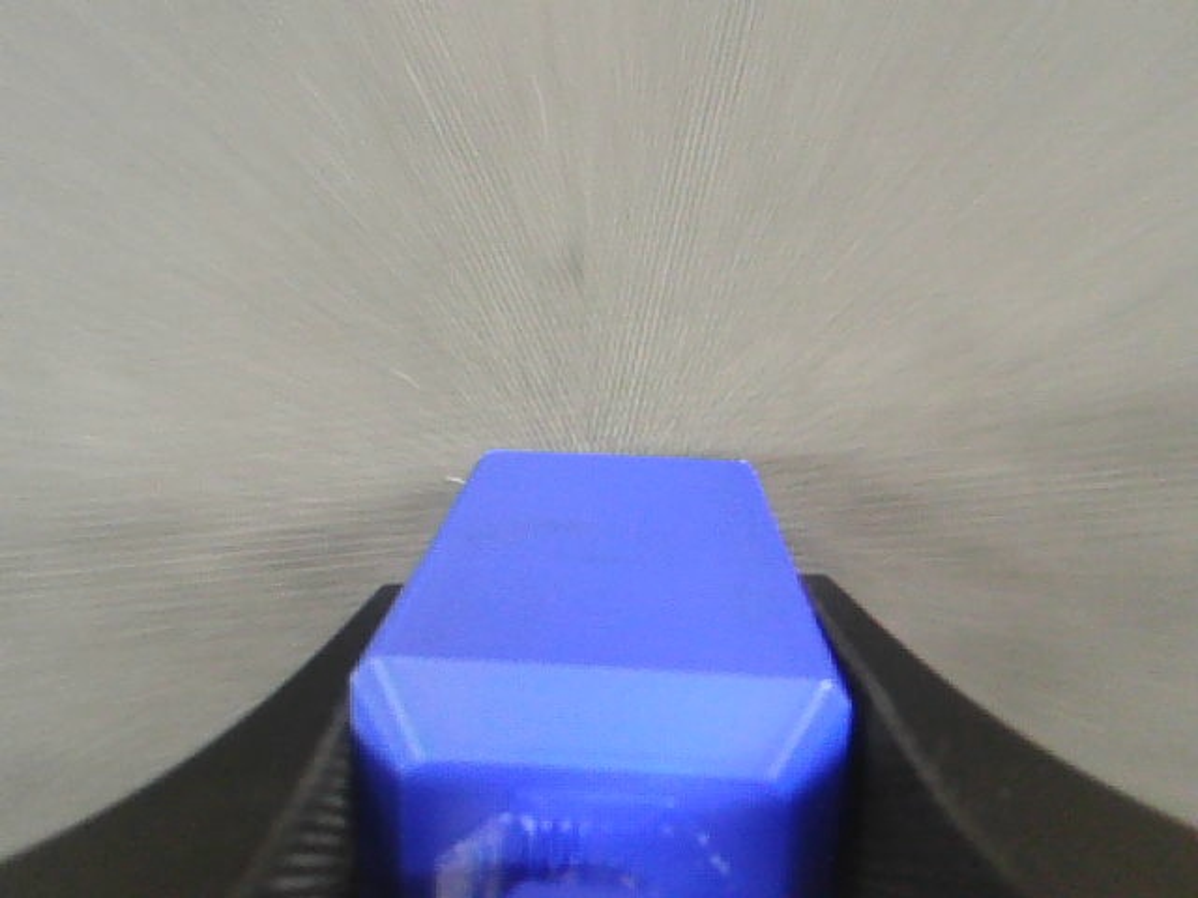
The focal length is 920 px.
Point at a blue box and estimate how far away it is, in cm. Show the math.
Location: (601, 709)
Edge pixels: (354, 675), (837, 675)
Span in the image = 837 − 354 = 483 px
Actual span ≈ 4.4 cm
Depth = focal length × actual span / span in the image = 920 × 4.4 / 483 = 8.4 cm
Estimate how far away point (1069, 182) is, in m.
0.176
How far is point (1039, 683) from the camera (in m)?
0.175
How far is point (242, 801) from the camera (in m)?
0.071
